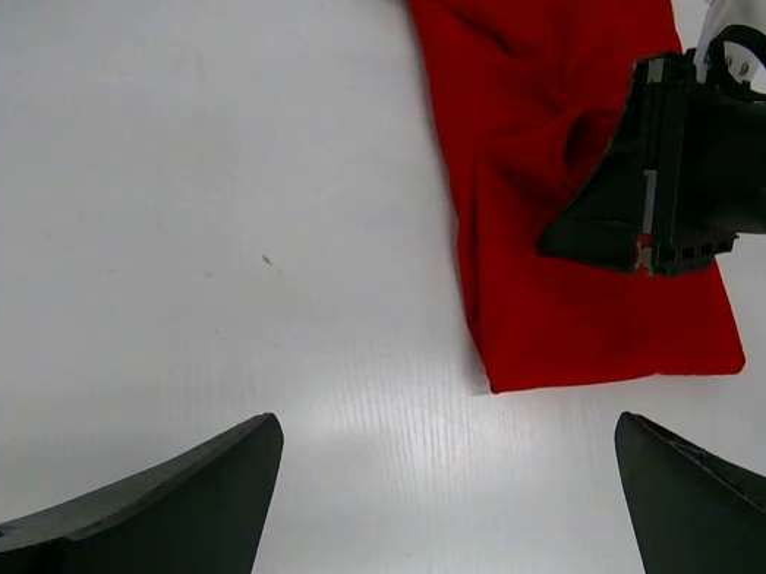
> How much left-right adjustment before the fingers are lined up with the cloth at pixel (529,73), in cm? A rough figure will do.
Measured left/right from the fingertips, the cloth at pixel (529,73) sits 5 centimetres right.
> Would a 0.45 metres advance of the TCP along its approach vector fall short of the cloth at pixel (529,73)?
Nope
